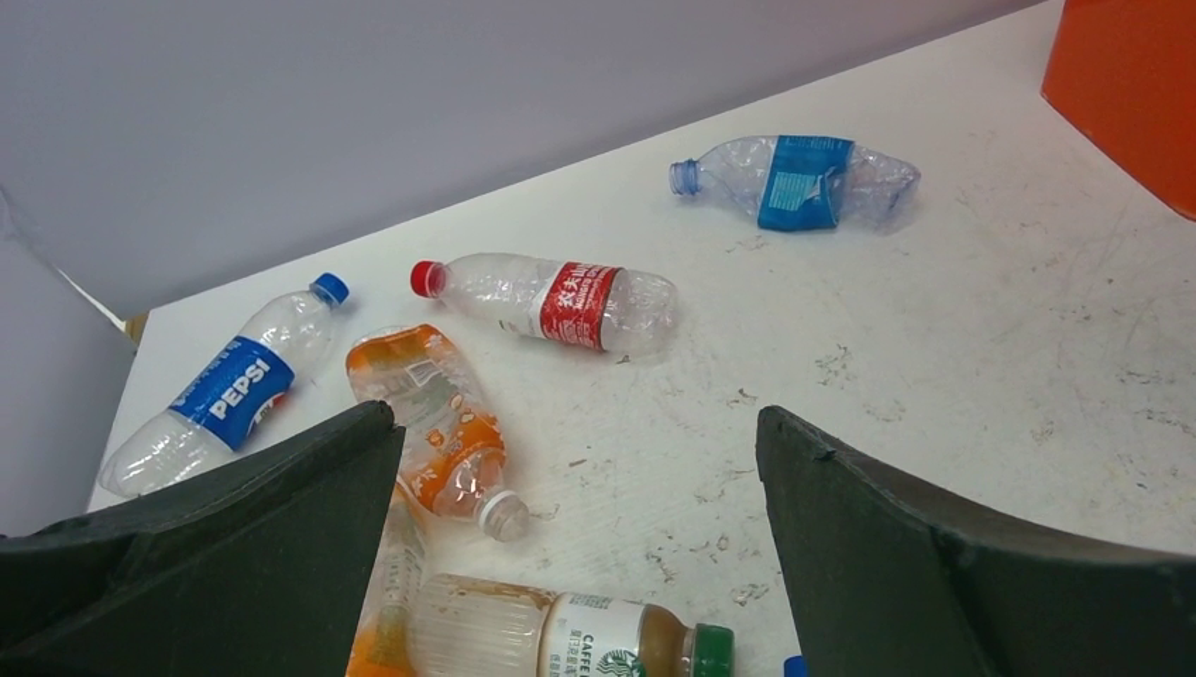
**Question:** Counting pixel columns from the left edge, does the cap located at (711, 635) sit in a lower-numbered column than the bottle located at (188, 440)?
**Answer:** no

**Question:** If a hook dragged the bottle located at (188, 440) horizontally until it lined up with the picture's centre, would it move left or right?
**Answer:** right

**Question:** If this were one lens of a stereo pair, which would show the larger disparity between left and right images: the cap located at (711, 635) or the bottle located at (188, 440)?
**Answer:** the cap

